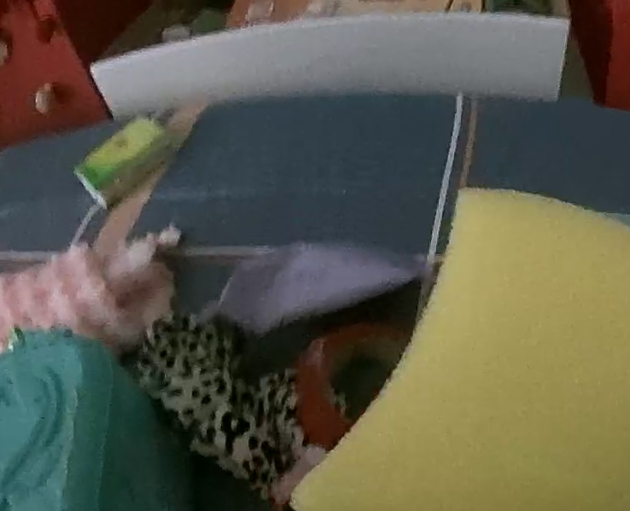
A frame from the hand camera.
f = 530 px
**Question:** depth of pixel (527,148)
Measure in cm.
**Answer:** 29.4

**Question:** Quick one: depth of pixel (388,134)? Measure in cm.
**Answer:** 32.6

**Question:** depth from camera for pixel (151,483)
Measure in cm.
**Answer:** 17.3

**Question:** Estimate the distance between the camera and pixel (37,327). Measure in cm.
**Answer:** 25.1

